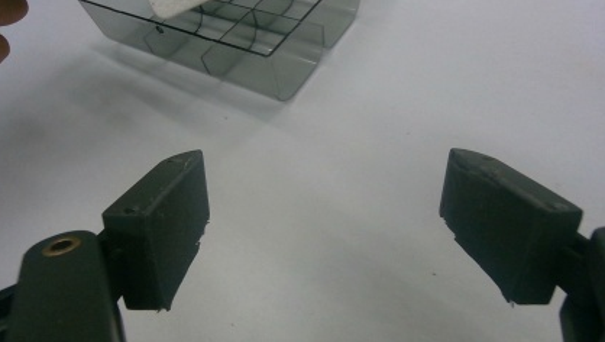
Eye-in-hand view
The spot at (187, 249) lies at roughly 0.08 metres from the camera.
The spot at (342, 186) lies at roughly 0.18 metres from the camera.
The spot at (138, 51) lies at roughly 0.27 metres from the camera.
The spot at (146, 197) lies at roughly 0.07 metres from the camera.
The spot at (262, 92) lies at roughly 0.21 metres from the camera.
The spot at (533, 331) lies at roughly 0.13 metres from the camera.
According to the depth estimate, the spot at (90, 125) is 0.23 metres from the camera.
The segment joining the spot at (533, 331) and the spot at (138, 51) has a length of 0.32 metres.
